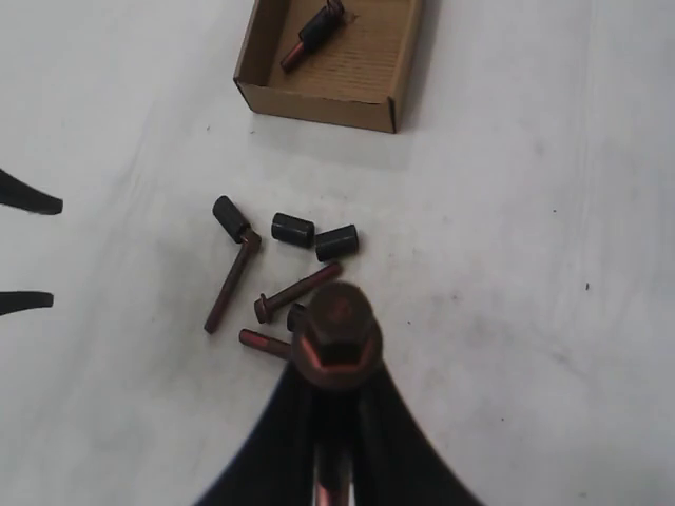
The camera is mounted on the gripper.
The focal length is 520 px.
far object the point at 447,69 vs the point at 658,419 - The point at 447,69.
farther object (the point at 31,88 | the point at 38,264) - The point at 31,88.
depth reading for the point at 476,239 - 38.5 cm.
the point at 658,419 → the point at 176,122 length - 43.9 cm.
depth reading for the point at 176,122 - 49.6 cm.
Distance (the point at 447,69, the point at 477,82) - 2.9 cm.
